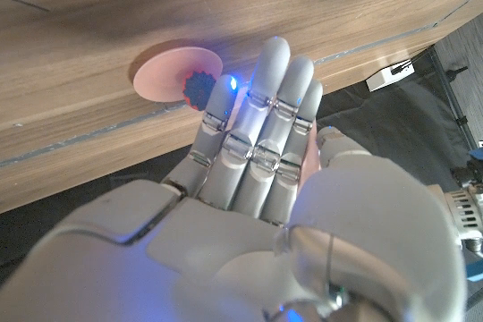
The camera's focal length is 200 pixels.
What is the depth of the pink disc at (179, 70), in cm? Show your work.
Physical size ≈ 9.4 cm
Edge pixels: (140, 95), (211, 52)
Size in the image = √((211 - 140)² + (95 - 52)²) = 83 px
Distance from the camera = focal length · physical size / size in the image = 200 · 9.4 / 83 = 22.7 cm
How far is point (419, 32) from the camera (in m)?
0.464
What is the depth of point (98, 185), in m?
0.510
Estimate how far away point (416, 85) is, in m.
0.735
